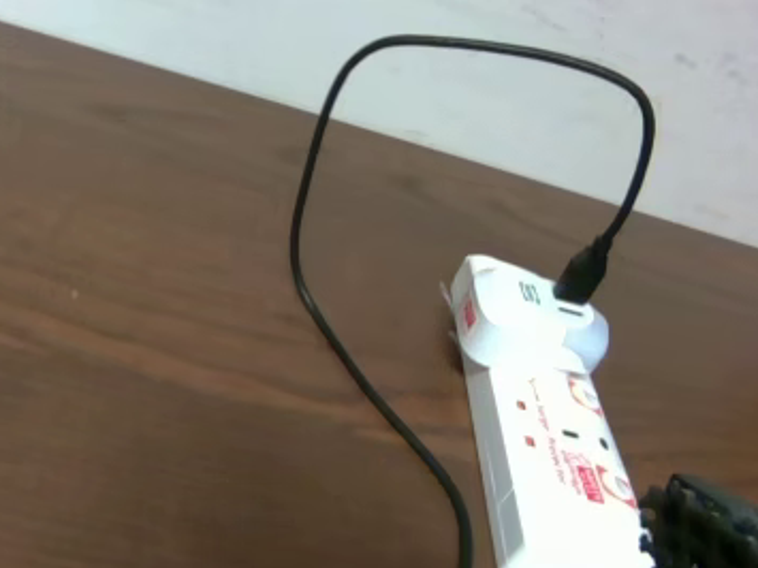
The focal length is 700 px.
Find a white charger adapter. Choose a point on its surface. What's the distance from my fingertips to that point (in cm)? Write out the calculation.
Where the fingertips would meet: pixel (289, 549), depth: about 9.5 cm
White charger adapter: pixel (532, 338), depth: about 32.2 cm
Forward = object depth - fingertip depth = 32.2 - 9.5 = 22.7 cm
Right of the fingertips: about 11.3 cm
Down from the fingertips: about -1.5 cm
Distance = sqrt(forward^2 + right^2 + down^2) = sqrt(22.7^2 + 11.3^2 + (-1.5)^2) = 25.4 cm
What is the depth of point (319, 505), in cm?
27.5
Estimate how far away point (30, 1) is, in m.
0.558
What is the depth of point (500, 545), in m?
0.277
